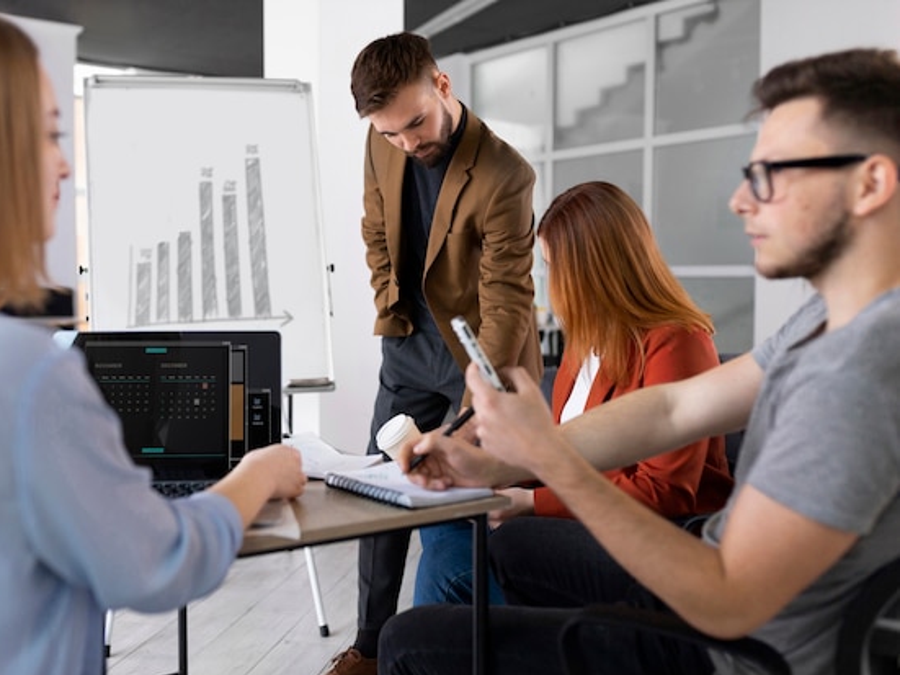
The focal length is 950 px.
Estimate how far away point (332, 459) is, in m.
1.796
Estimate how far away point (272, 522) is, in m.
1.320
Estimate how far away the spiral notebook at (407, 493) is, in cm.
149.9
